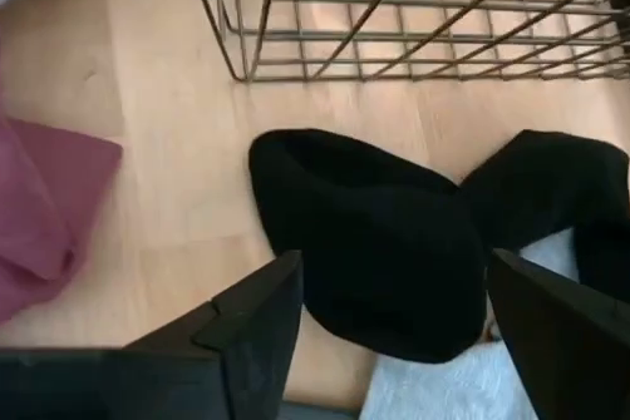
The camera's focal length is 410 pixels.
Which side of the image centre has room free of the white cloth located at <468, 389>, left or right?
Left
Turned upside down by a half turn, would the image show the thin dark bar located at <457, 16> in its left half?
Yes
For the shortest reach from an image edge to the thin dark bar located at <457, 16>, should the arm enter from the right or left edge?
Right
